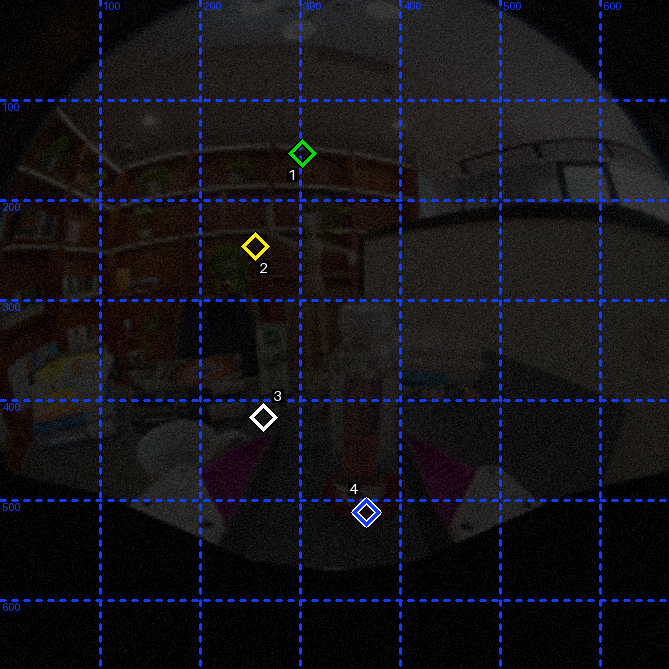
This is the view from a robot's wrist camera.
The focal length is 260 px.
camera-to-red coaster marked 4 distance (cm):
20.3
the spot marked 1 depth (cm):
214.4
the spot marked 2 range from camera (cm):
224.1
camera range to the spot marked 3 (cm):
38.6
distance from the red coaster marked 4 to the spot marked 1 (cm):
278.4
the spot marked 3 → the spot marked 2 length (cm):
217.0
